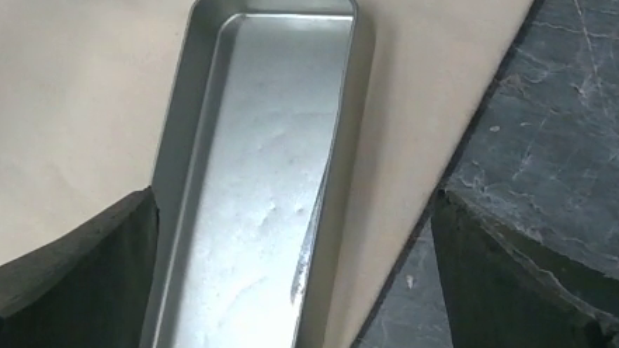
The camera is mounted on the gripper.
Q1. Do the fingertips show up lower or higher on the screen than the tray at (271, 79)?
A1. lower

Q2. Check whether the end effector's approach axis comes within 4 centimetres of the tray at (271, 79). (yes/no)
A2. no

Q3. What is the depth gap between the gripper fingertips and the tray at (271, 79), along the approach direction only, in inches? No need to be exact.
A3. 5 inches

